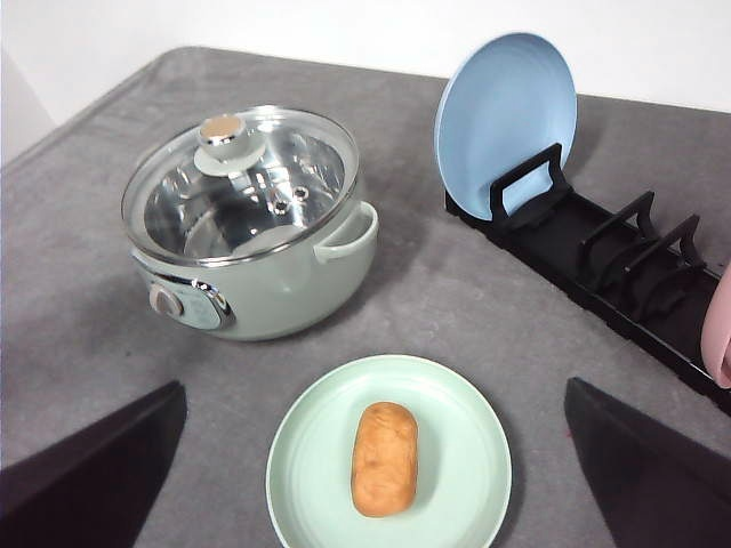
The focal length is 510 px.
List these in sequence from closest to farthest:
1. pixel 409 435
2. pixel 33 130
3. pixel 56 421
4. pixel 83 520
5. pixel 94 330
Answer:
pixel 83 520, pixel 409 435, pixel 56 421, pixel 94 330, pixel 33 130

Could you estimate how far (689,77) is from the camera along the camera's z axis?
0.696m

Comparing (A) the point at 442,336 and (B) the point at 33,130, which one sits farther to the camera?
(B) the point at 33,130

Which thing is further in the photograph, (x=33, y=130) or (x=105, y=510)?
(x=33, y=130)

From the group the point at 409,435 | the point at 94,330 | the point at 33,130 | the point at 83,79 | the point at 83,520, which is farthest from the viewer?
the point at 33,130

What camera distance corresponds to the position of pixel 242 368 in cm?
53.3

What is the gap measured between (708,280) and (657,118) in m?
0.301

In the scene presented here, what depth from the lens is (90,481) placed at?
7.9 centimetres

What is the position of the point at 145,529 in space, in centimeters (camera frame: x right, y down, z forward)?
(-19.4, 21.7, 43.9)

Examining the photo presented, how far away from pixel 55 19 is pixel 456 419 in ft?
4.387

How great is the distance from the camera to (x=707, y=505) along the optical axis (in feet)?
0.238

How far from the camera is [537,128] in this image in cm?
61.1

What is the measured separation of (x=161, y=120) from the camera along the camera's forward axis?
2.900 feet

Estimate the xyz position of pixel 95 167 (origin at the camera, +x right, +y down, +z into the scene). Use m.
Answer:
(-0.437, -0.165, 0.812)

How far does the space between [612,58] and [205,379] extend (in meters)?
0.679

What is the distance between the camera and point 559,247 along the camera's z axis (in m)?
0.579

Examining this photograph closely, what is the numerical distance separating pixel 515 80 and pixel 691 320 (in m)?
0.307

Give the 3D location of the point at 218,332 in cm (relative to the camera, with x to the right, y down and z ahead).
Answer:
(-15.6, 6.0, 51.5)

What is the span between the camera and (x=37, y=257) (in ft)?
2.257

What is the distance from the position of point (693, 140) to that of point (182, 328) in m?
0.679

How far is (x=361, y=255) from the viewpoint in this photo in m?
0.499

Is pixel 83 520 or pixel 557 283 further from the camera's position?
pixel 557 283

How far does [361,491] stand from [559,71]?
1.590 feet
